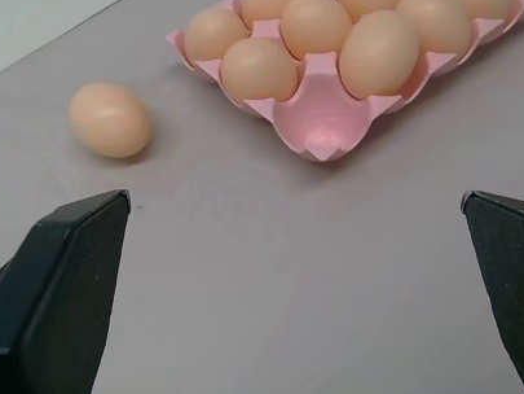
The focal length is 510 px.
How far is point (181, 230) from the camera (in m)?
0.24
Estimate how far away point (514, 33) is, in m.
0.33
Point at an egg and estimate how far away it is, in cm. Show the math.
Position in the image: (109, 115)
Edges: (80, 89), (140, 149)
Size in the image = √((140 - 80)² + (149 - 89)²) = 85 px
Actual size ≈ 4.4 cm
Distance from the camera = focal length · actual size / size in the image = 510 · 4.4 / 85 = 26.4 cm
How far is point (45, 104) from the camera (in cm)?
30.8
